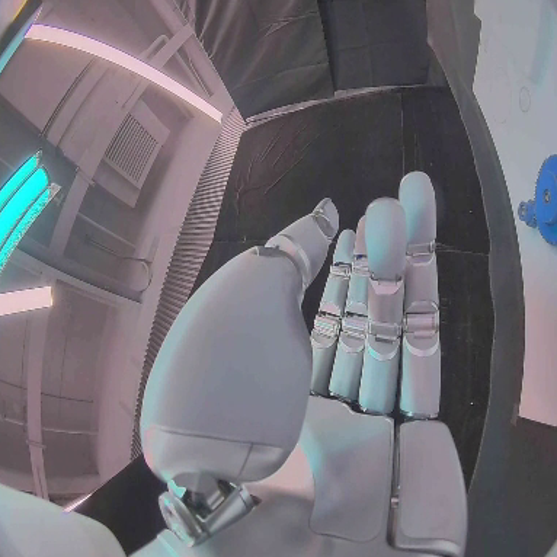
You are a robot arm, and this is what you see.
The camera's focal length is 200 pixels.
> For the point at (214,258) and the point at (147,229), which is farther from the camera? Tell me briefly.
It would be the point at (147,229).
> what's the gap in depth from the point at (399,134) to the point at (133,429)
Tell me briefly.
Roughly 0.46 m.
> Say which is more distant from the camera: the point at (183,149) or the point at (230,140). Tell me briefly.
The point at (183,149) lies farther out.
